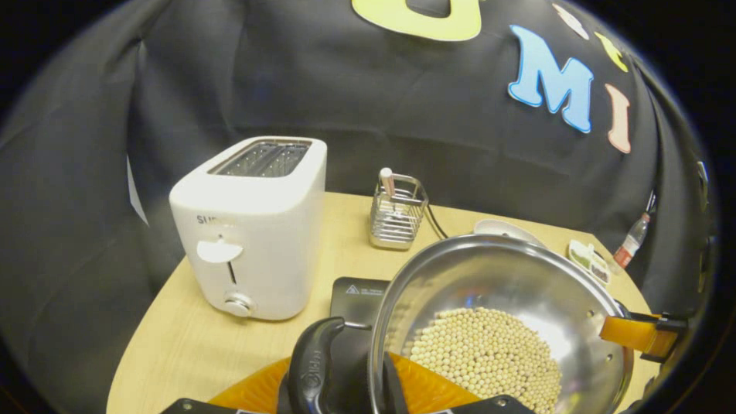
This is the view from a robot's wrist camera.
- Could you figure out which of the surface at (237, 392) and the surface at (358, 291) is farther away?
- Comparing how far the surface at (237, 392) and the surface at (358, 291) are from the camera, the farther is the surface at (358, 291).
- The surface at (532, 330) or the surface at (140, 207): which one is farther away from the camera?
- Comparing how far the surface at (532, 330) and the surface at (140, 207) are from the camera, the farther is the surface at (140, 207).
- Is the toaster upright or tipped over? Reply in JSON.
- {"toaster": "upright"}
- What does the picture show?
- A wooden table holds a white toaster, a small wire basket and a metal pot of pale round beans, in front of a dark cloth with colourful letters.
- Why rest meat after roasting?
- Resting lets the juices settle back through the meat, so less runs out when it is carved.
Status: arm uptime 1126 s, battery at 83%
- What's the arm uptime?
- 1126 s
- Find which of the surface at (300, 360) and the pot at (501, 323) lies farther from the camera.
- In terms of distance to the camera, between the surface at (300, 360) and the pot at (501, 323) the larger belongs to the pot at (501, 323).
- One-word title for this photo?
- Kitchenware
